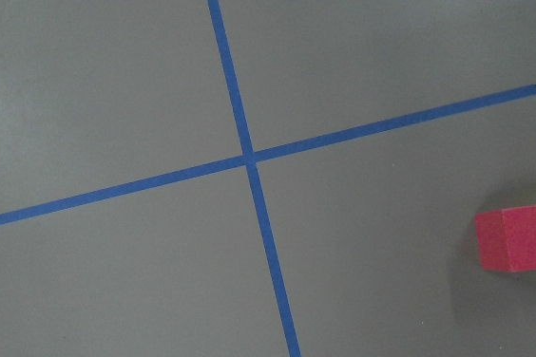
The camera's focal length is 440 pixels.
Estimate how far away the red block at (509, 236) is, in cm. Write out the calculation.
Real span: about 4.9 cm
Edge pixels: (509, 208), (509, 271)
Span in pixels = 271 - 208 = 63 px
Depth = focal length * real span / span in pixels = 440 * 4.9 / 63 = 34.2 cm
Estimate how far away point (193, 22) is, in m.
0.423
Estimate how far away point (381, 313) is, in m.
0.398
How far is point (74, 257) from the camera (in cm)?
42.1
